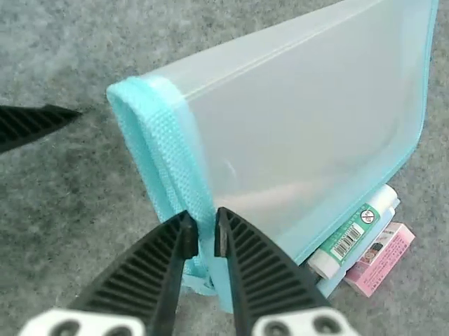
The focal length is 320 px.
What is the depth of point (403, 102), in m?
0.233
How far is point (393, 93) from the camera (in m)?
0.224
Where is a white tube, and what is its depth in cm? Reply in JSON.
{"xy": [351, 234], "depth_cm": 22.8}
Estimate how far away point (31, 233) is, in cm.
19.2
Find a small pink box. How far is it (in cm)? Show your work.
Location: (382, 257)
Edge pixels: (354, 288), (407, 228)
Size in pixels = √((407 - 354)² + (288 - 228)²) = 80 px
Physical size ≈ 6.0 cm
Distance from the camera = focal length · physical size / size in pixels = 320 · 6.0 / 80 = 24.0 cm
